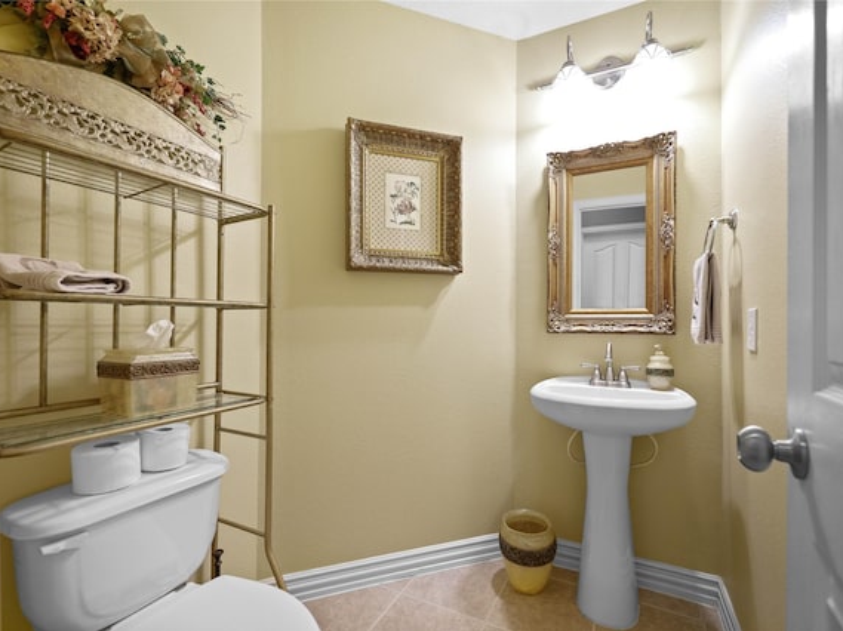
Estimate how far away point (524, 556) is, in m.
1.622
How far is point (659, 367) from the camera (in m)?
1.584
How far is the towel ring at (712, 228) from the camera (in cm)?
138.0
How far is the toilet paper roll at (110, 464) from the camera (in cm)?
98.0
